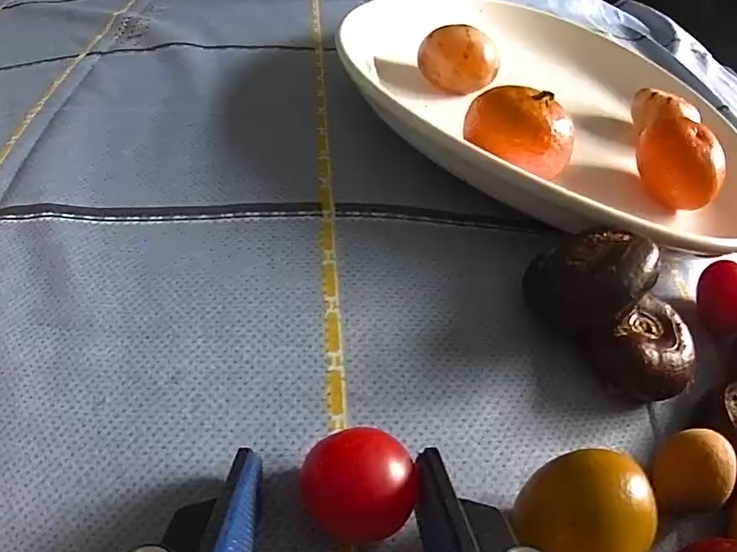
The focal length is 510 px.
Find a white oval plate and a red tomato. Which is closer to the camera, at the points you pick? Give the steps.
White oval plate: at (595, 77), depth ≈ 29.5 cm
Red tomato: at (359, 482), depth ≈ 10.5 cm
Depths: 10.5 < 29.5
Closer to the camera: red tomato
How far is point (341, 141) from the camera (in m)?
0.218
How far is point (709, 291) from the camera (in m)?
0.168
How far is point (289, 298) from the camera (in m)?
0.163
